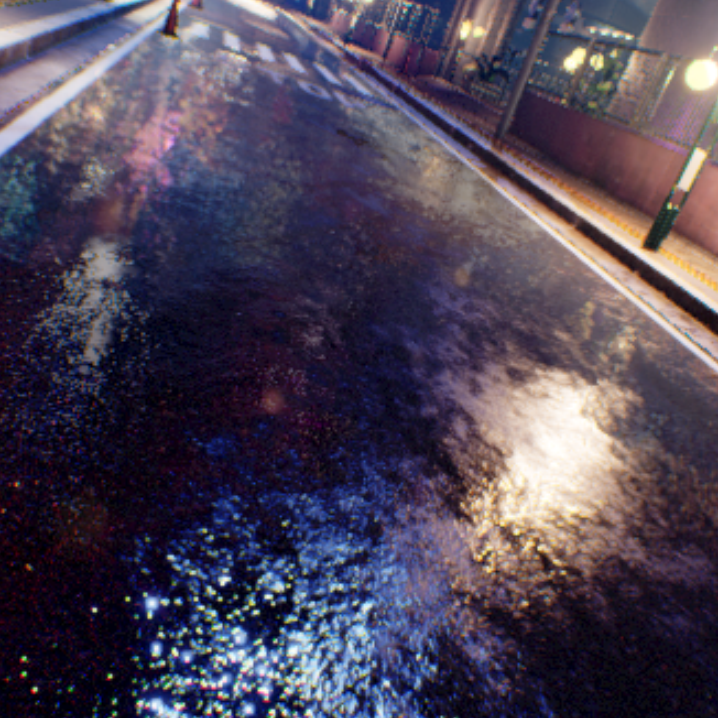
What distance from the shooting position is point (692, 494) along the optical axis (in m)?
3.26

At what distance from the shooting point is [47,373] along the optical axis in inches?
96.9

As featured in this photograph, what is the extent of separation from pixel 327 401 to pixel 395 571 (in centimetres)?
92

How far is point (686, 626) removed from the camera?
7.78 ft

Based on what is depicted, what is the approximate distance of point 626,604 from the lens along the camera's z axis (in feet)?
7.78

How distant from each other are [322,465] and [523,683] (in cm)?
96

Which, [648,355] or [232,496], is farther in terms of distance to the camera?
[648,355]

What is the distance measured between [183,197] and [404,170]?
4.23 m

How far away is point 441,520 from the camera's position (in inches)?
96.4

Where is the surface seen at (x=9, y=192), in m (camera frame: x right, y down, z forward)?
(-1.84, -0.89, 3.76)

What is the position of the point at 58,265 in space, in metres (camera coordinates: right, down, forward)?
(-1.35, -0.43, 3.20)

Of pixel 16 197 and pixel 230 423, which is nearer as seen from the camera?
pixel 230 423

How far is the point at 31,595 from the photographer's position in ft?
5.52

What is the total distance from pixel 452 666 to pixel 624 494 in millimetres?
1475

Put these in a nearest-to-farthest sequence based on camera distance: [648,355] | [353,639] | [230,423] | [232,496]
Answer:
[353,639] < [232,496] < [230,423] < [648,355]

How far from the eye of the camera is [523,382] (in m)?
3.78

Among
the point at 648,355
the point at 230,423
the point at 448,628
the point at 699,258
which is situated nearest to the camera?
the point at 448,628

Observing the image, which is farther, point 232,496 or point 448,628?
point 232,496

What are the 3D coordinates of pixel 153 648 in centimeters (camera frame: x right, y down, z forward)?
(-47, 66, 166)

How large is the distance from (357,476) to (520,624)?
2.39 ft

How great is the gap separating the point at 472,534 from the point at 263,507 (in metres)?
0.74

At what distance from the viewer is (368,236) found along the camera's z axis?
5.30 metres

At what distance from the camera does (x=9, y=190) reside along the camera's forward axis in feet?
12.4
